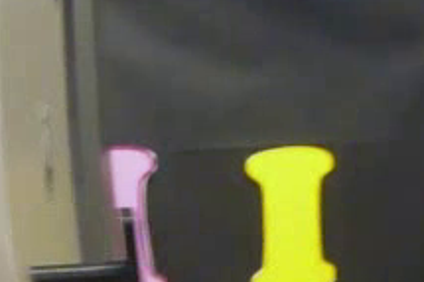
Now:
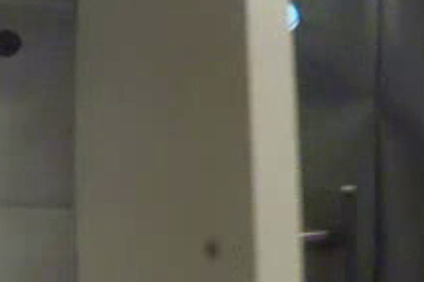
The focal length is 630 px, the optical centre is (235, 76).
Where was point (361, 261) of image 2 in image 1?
out of view
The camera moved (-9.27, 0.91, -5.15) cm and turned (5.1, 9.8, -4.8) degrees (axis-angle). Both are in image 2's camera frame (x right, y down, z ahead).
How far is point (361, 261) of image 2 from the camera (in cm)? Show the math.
In image 1: out of view, so can't triangulate
Depth ≈ 114.2 cm
